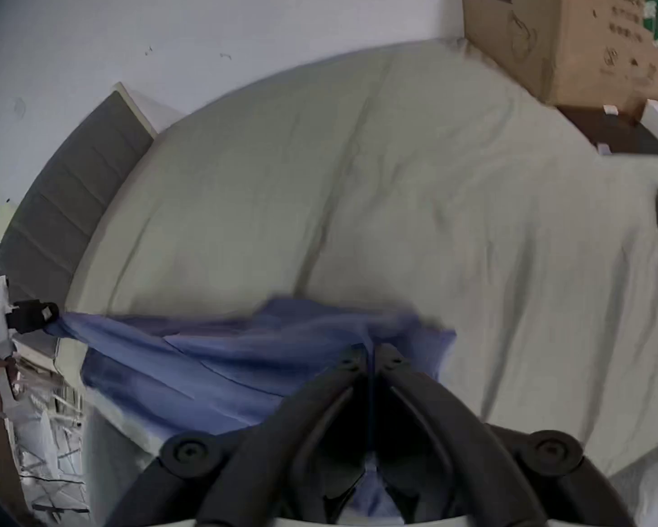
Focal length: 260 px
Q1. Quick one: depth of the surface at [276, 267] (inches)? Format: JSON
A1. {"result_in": 13.0}

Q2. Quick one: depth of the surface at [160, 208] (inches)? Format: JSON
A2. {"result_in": 21.6}

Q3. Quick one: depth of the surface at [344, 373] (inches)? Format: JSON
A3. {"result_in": 3.4}

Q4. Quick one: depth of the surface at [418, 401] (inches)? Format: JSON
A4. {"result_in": 2.6}

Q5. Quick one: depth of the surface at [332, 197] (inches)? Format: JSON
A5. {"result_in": 14.0}

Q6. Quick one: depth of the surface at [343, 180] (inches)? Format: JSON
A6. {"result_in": 14.4}

